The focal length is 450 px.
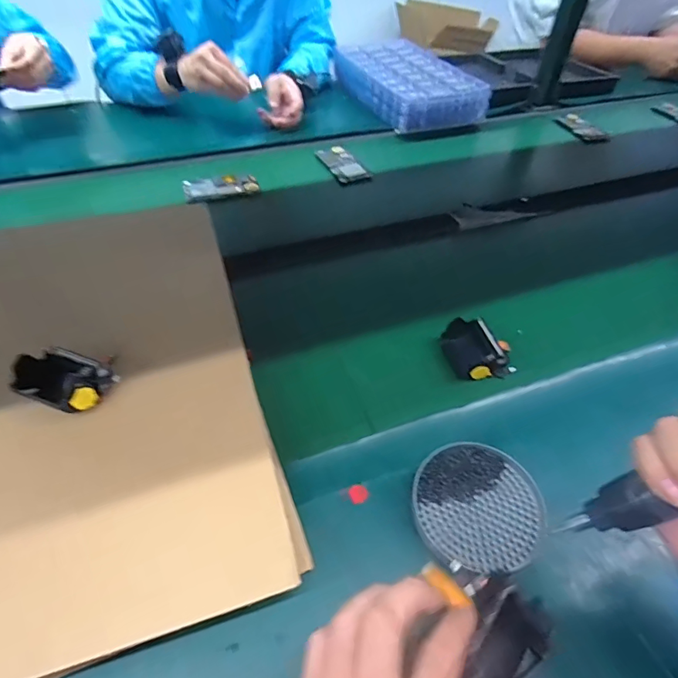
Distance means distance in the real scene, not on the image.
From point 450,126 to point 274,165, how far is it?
0.400 meters

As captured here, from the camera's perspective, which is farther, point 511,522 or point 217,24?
point 217,24

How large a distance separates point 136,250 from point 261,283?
0.214 metres

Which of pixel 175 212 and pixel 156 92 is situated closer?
pixel 175 212

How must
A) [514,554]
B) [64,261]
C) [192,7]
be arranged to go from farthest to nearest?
1. [192,7]
2. [64,261]
3. [514,554]

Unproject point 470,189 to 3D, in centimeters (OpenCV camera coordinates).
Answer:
(33.1, -37.7, 113.7)

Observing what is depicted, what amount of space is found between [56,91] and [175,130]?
254 mm

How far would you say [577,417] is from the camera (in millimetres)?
488

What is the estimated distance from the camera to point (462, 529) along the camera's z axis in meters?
0.397

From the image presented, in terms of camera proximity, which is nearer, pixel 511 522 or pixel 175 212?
pixel 511 522

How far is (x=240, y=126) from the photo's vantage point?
1.131 metres

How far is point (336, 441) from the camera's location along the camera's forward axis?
1.528 ft

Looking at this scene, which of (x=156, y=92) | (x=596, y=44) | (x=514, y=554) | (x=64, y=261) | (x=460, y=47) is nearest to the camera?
(x=514, y=554)

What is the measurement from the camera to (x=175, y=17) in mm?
1004

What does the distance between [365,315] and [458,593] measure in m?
0.618

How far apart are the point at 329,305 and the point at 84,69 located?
2.642ft

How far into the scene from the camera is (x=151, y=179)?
0.806 m

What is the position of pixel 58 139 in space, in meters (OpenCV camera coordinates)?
(-0.641, -0.456, 1.035)

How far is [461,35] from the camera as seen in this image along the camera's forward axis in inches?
79.56

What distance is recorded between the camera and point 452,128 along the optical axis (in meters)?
0.980

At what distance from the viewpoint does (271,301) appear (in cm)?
83.9

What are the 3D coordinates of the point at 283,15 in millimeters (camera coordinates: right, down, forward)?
(-132, -771, 1078)

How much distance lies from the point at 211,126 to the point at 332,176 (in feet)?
1.632
